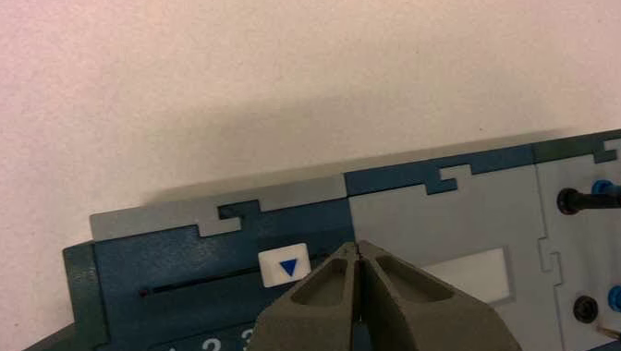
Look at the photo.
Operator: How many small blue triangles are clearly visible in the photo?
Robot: Just one
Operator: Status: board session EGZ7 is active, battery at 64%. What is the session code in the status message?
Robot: The session code is EGZ7.
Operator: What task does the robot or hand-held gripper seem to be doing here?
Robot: Manipulating a task board, perhaps its slider
Operator: I'd like the distance from the camera to the top slider at (285,267). Use centimeters. Just the number.
Robot: 15.6
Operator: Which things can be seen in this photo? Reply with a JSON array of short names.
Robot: ["blue and grey panel", "white slider knob", "slider slot", "black gripper fingers", "black plug or connector", "blue round parts", "pale tabletop"]
